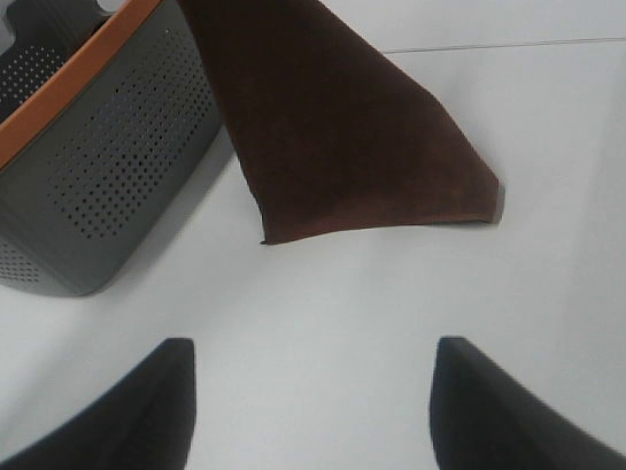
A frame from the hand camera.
depth at the spot at pixel (x=576, y=124) (m): 0.478
depth at the spot at pixel (x=285, y=218) (m): 0.505
depth at the spot at pixel (x=157, y=441) (m): 0.095
depth at the spot at pixel (x=285, y=128) (m): 0.422
depth at the spot at pixel (x=352, y=94) (m): 0.404
depth at the spot at pixel (x=233, y=269) (m): 0.528
